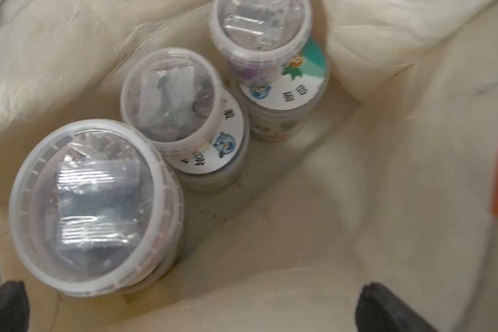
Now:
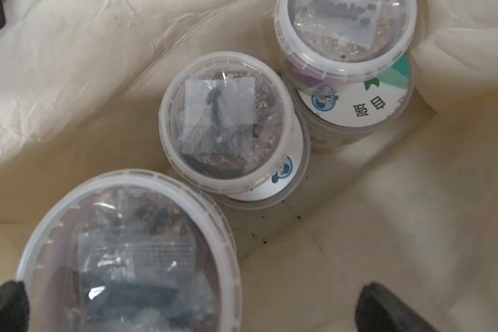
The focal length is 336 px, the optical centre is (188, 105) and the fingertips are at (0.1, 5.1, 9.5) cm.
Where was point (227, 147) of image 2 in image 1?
[172, 120]
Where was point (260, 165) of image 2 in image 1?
[197, 129]
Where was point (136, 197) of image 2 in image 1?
[98, 138]
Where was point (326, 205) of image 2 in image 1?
[273, 185]
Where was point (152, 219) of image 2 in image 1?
[110, 152]
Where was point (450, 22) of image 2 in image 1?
[336, 21]
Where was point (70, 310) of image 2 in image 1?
[51, 216]
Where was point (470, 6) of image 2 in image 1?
[341, 8]
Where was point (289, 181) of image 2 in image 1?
[233, 156]
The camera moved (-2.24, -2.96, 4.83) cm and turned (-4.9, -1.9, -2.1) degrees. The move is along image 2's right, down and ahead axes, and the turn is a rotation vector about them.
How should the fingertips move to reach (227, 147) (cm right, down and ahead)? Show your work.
Match in image 1: (172, 120)
Lens distortion: small
Without the rotation = (172, 120) rotated by (4.9, 1.9, 2.1) degrees = (183, 91)
Disparity in y = 91 − 147 = -56 px
Pixels from centre = 91 − 105 = -14 px
Depth = (focal length × move down − pixels from centre × move ahead) / disparity = (336 × (-2.96) − (-14) × 4.83) / (-56) = (-994.56 − (-67.62)) / (-56) = -926.94 / (-56) = 16.6 cm
Right of the camera ≈ 1.9 cm
Down from the camera ≈ 1.9 cm
From the fingertips = (right, down, depth) − fingertips = (1.9, 1.9, 16.6) − (0.1, 5.1, 9.5) = (1.8, -3.2, 7.1) cm
Between the fingers? no
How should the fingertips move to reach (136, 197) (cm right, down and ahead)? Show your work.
Match in image 1: (98, 138)
Lens distortion: small
Without the rotation = (98, 138) rotated by (4.9, 1.9, 2.1) degrees = (110, 106)
Disparity in y = 106 − 197 = -91 px
Pixels from centre = 106 − 105 = 1 px
Depth = (focal length × move down − pixels from centre × move ahead) / disparity = (336 × (-2.96) − 1 × 4.83) / (-91) = (-994.56 − 4.83) / (-91) = -999.39 / (-91) = 11.0 cm
Right of the camera ≈ -1.7 cm
Down from the camera ≈ 2.8 cm
From the fingertips = (right, down, depth) − fingertips = (-1.7, 2.8, 11.0) − (0.1, 5.1, 9.5) = (-1.8, -2.3, 1.5) cm
Between the fingers? no
